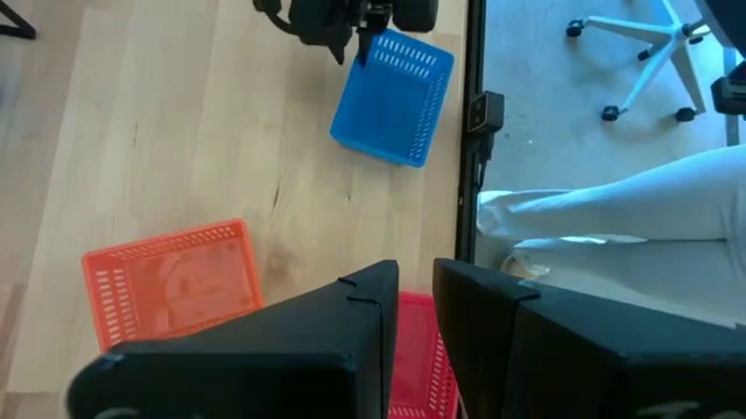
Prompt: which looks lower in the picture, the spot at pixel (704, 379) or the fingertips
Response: The spot at pixel (704, 379).

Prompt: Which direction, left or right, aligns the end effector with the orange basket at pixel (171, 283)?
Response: Left.

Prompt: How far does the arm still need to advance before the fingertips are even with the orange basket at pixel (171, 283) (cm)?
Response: 27.1 cm.

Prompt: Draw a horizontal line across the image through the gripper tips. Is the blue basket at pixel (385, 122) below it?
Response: No.

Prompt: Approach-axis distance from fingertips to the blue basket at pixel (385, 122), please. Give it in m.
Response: 0.415 m.

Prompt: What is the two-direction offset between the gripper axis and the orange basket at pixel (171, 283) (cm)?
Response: 24.0 cm left, then 16.2 cm down.

